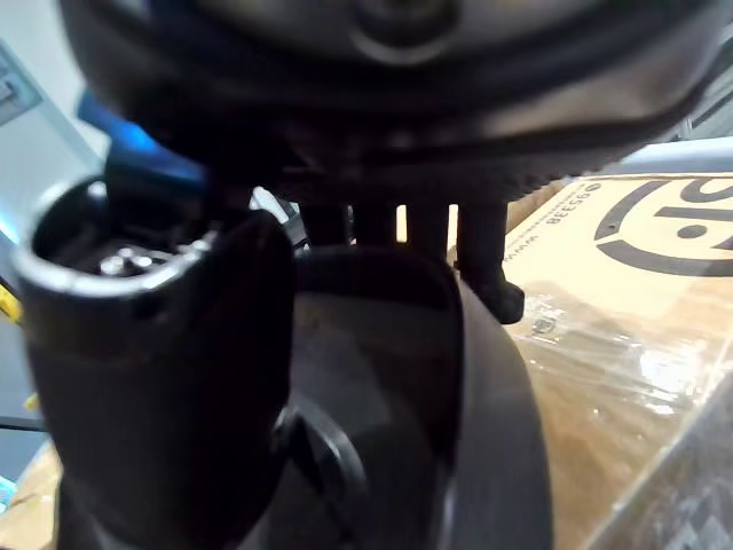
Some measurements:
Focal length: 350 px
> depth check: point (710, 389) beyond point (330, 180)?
yes
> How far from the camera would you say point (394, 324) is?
about 8.5 cm
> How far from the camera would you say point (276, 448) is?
about 6.7 cm
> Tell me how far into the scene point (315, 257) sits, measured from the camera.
about 10.5 cm
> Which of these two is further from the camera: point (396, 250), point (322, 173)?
point (396, 250)
